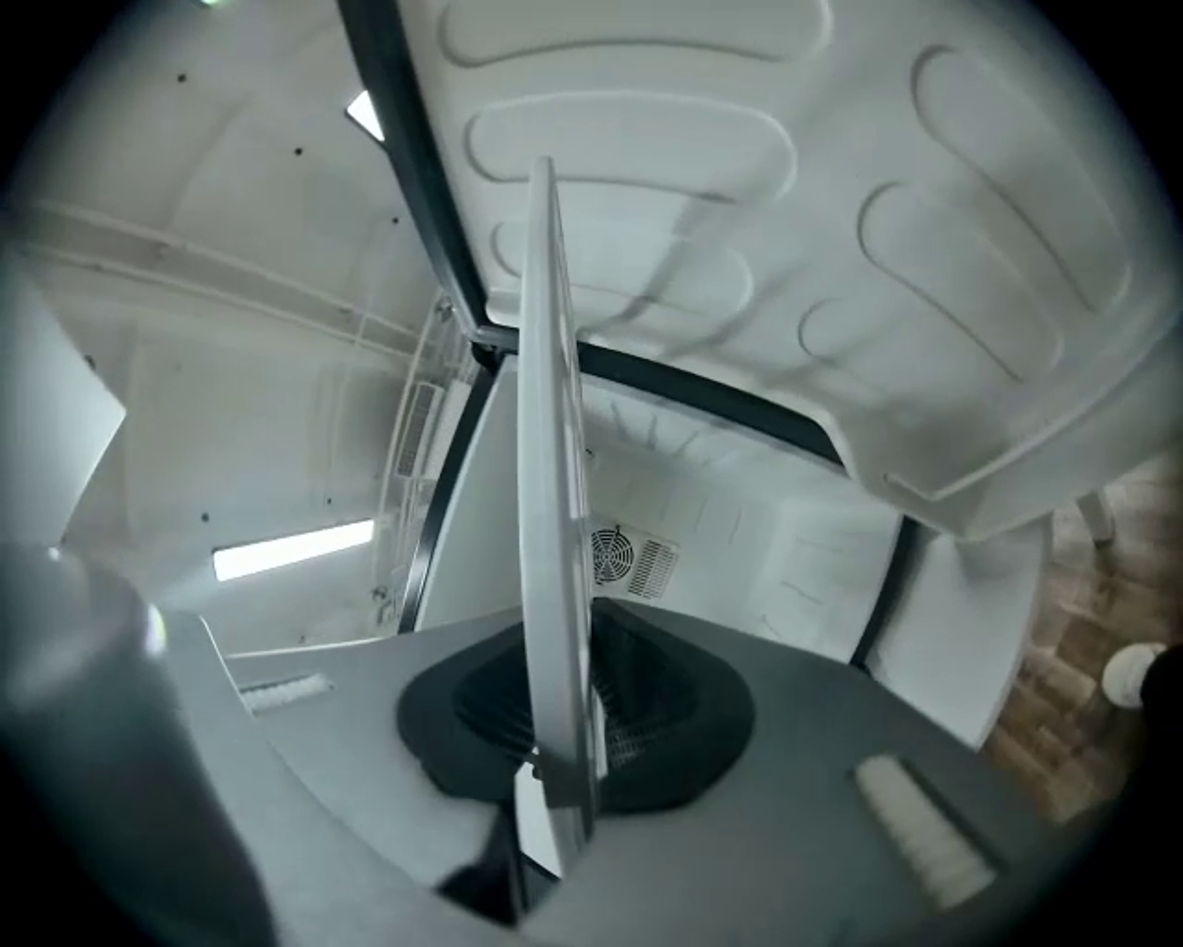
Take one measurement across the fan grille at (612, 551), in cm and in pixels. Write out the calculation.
Physical size ≈ 7.8 cm
Edge pixels: (611, 530), (615, 580)
Size in pixels = sqrt((615 - 611)^2 + (580 - 530)^2) = 50 px
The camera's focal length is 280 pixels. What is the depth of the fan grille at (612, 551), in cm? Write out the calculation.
Distance from the camera = focal length * physical size / size in pixels = 280 * 7.8 / 50 = 43.7 cm
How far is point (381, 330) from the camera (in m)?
1.90
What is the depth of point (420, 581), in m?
0.24
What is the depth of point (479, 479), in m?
0.26
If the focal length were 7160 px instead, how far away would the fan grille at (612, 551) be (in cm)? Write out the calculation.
Distance from the camera = focal length * physical size / size in pixels = 7160 * 7.8 / 50 = 1117.0 cm
